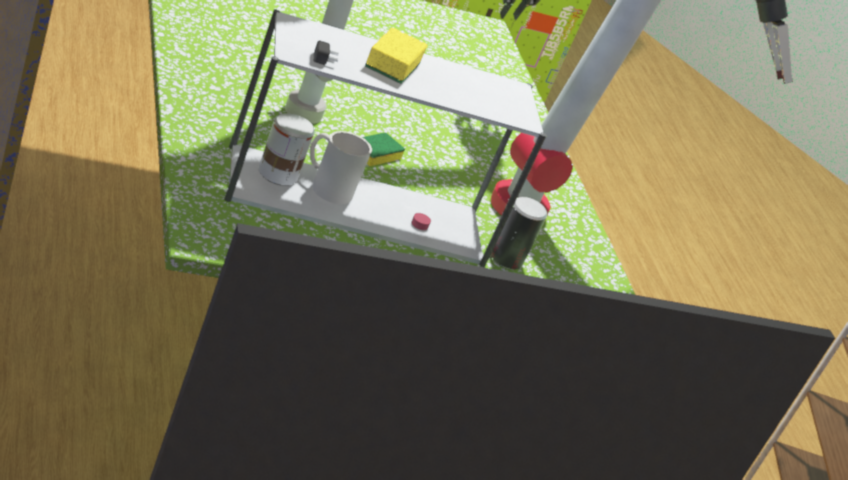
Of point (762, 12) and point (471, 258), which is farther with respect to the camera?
point (762, 12)

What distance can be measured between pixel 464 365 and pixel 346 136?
678 millimetres

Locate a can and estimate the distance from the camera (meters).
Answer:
(519, 234), 2.494 meters

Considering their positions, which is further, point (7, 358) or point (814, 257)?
point (814, 257)

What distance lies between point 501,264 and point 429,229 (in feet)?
0.476

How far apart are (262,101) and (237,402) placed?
1.900 feet

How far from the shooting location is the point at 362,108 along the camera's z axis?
284.2 cm

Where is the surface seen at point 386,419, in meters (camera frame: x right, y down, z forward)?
(-0.054, 0.257, 2.002)

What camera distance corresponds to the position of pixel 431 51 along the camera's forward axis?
3.178 metres

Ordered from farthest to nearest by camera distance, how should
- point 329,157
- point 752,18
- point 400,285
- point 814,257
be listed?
point 752,18 → point 814,257 → point 329,157 → point 400,285

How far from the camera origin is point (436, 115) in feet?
9.617

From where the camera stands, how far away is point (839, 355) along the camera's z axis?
13.403 feet

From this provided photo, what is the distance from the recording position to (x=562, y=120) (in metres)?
2.591

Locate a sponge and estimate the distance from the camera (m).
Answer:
(383, 149), 2.682 m

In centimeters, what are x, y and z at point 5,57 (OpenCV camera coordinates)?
(-74.3, -32.4, 248.5)

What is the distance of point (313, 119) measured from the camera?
2.707m

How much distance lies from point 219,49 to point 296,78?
0.542 ft

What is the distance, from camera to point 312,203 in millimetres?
2472

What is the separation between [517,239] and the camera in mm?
2500
